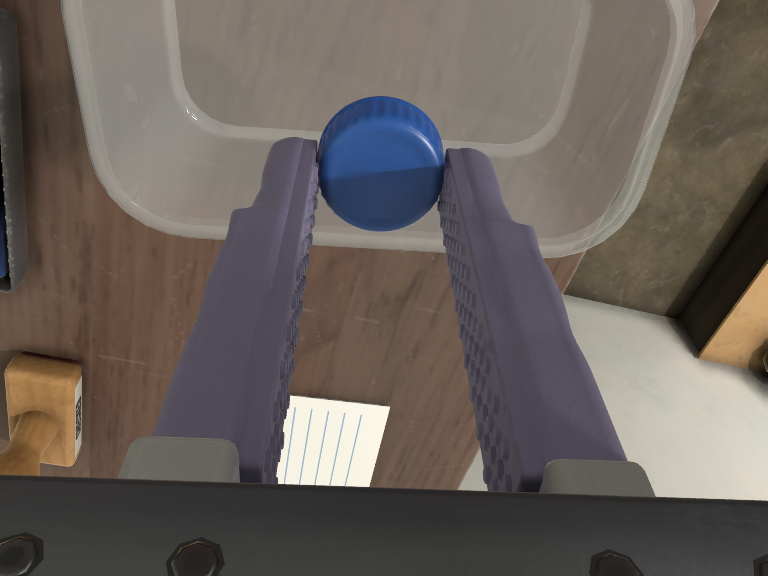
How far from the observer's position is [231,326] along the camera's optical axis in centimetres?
9.8

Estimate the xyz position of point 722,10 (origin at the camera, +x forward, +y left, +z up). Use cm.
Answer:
(96.7, -50.0, 41.0)

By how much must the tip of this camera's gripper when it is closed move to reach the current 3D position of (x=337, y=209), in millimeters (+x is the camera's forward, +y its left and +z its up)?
(-6, 10, -10)

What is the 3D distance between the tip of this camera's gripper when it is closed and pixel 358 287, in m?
0.126

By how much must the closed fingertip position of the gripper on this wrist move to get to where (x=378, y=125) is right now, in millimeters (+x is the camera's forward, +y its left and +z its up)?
(-18, 0, 8)

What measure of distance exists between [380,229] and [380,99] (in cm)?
3.1

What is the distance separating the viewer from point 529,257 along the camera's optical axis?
0.121 metres

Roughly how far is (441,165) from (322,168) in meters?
0.028

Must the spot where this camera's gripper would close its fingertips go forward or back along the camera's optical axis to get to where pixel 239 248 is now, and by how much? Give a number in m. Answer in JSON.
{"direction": "back", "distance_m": 0.050}

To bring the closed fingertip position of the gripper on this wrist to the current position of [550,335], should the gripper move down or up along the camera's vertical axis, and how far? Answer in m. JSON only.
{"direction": "down", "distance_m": 0.036}

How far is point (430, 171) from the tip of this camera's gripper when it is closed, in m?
0.016

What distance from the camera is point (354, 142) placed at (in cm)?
15.0

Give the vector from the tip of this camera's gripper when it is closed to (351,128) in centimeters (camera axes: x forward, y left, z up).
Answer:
(-1.7, 0.6, 0.7)

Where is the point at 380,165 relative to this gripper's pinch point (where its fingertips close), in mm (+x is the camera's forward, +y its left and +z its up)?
(-12, 0, 0)

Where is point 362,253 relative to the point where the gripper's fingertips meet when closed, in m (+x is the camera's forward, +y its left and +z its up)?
(0.112, 0.008, -0.014)

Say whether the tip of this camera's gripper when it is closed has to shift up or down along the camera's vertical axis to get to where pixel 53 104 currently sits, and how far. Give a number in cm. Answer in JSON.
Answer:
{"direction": "up", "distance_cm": 3.8}

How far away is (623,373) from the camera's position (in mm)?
1108

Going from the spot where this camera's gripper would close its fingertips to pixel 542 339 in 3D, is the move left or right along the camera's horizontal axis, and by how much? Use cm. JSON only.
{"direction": "right", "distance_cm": 2.5}

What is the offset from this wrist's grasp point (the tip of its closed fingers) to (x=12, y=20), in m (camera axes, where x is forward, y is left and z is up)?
(0.050, 0.122, 0.059)

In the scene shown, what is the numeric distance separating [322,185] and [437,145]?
2.9 cm
